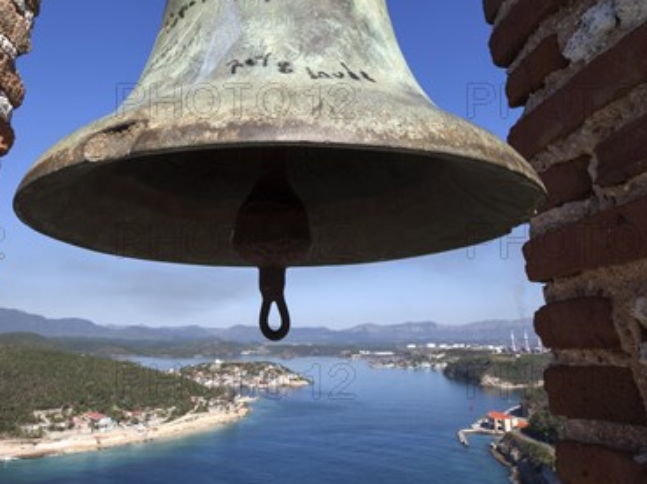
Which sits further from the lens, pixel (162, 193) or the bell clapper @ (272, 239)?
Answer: pixel (162, 193)
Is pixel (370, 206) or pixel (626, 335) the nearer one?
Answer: pixel (626, 335)
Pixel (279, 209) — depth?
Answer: 82.4 centimetres
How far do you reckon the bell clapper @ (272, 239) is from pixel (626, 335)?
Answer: 38.4 centimetres
